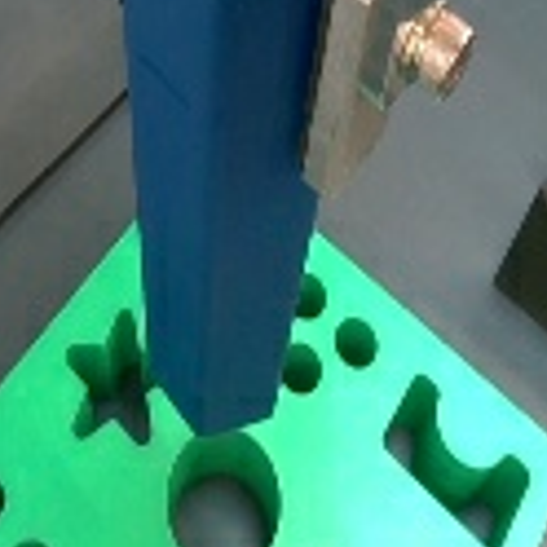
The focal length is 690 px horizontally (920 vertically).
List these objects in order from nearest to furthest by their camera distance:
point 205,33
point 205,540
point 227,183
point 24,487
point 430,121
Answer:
point 205,33 → point 227,183 → point 24,487 → point 205,540 → point 430,121

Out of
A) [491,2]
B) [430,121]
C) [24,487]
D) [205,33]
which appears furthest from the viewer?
[491,2]

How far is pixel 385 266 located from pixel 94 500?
0.213 meters

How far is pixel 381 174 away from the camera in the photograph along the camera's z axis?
1.546 feet

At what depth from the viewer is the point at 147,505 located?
12.56 inches

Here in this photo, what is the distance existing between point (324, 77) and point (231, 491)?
26.6cm

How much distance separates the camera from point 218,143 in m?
0.141

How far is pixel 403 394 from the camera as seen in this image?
35.7 centimetres

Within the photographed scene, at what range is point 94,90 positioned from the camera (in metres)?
0.454

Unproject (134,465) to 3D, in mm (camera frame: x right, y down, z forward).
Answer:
(-66, 67, 325)

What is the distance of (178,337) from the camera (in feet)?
0.682

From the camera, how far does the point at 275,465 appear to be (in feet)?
1.093

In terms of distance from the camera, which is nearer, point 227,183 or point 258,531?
point 227,183

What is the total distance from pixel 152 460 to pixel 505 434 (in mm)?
169

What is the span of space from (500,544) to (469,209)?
18.1 centimetres

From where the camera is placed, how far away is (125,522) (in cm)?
31.5

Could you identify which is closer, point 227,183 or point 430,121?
point 227,183

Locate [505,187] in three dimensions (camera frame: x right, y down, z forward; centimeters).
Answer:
(15.2, -4.4, 47.7)

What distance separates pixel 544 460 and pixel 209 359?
21.1 centimetres

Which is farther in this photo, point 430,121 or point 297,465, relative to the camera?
point 430,121

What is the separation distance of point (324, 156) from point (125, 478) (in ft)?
0.708

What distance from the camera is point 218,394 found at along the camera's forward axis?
0.221m

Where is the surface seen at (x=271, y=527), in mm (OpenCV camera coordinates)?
(-2, 94, 357)
